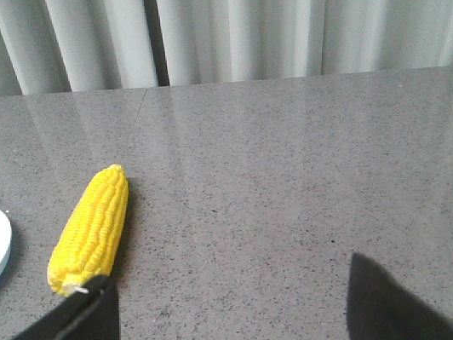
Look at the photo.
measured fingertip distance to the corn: 26 cm
